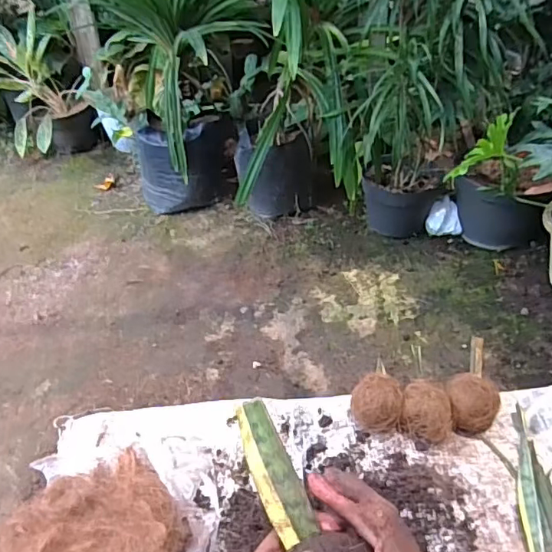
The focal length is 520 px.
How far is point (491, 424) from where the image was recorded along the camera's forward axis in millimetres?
950

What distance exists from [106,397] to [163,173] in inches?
27.77

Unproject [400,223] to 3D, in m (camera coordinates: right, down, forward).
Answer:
(0.337, -0.142, 1.406)

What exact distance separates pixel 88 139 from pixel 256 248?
985 mm

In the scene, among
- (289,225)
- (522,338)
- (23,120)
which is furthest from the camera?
(23,120)

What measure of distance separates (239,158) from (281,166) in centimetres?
12.0

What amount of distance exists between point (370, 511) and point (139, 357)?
0.93m

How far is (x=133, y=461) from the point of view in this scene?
0.91 metres

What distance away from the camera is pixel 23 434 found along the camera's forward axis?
1.01m

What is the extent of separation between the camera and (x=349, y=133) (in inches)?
47.46

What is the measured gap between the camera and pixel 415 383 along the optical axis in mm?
968

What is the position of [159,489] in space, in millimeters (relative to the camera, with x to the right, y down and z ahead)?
(-190, 349, 848)

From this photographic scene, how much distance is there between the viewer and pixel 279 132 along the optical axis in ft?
4.79

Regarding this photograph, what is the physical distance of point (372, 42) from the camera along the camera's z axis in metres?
1.21

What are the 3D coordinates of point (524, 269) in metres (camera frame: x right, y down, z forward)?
(0.629, -0.016, 1.314)

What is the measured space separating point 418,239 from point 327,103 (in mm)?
463

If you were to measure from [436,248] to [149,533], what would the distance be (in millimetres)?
989

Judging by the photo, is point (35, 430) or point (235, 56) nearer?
point (35, 430)

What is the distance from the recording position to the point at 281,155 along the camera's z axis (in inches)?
55.77

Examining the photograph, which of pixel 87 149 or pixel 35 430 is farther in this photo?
pixel 87 149

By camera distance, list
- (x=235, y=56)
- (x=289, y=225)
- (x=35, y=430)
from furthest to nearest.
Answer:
(x=235, y=56)
(x=289, y=225)
(x=35, y=430)

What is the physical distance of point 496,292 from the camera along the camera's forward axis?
1252 millimetres

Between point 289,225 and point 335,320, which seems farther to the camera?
point 289,225
